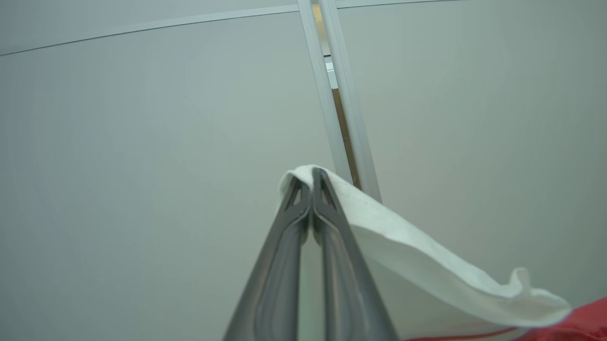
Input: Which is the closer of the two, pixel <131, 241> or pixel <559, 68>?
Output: Measured from the camera, the closer of pixel <131, 241> and pixel <559, 68> is pixel <131, 241>.
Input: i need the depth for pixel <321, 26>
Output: The distance from the camera to pixel <321, 26> is 49.3 cm.
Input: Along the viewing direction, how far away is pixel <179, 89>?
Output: From where the picture was taken, pixel <179, 89> is about 46.3 cm away.
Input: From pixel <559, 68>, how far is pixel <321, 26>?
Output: The distance of pixel <559, 68> from pixel <321, 26> is about 62.9 cm.
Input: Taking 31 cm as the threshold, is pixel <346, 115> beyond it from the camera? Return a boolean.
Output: true
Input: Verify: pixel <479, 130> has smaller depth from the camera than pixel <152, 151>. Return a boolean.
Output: false
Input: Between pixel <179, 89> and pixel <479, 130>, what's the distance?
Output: The segment joining pixel <179, 89> and pixel <479, 130> has a length of 66.4 cm.
